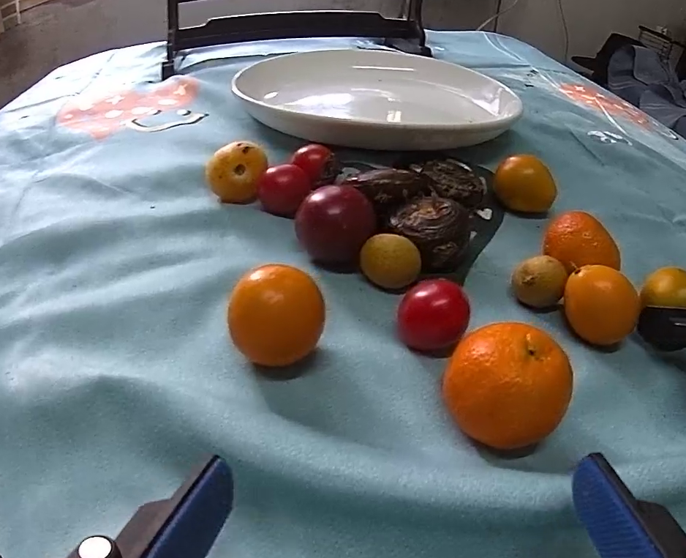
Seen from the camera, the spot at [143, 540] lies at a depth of 6.9 cm.
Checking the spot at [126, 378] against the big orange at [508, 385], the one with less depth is the big orange at [508, 385].
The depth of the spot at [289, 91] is 41.4 cm.
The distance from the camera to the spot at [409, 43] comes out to 60.1 cm.
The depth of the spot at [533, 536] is 11.1 cm.
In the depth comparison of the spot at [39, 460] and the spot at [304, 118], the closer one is the spot at [39, 460].
